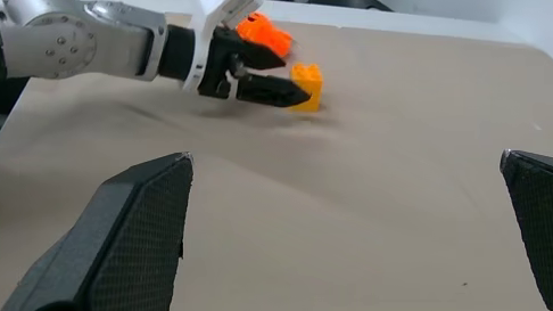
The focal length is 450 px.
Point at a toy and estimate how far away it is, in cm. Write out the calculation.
Pixel: (306, 75)
Edge pixels: (305, 112), (307, 65)
Size in pixels = sqrt((307 - 305)^2 + (112 - 65)^2) = 47 px
Real size ≈ 4.8 cm
Distance from the camera = focal length * real size / size in pixels = 450 * 4.8 / 47 = 46.0 cm
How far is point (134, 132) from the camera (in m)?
0.39
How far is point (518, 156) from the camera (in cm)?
9.4
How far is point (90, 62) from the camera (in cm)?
35.3
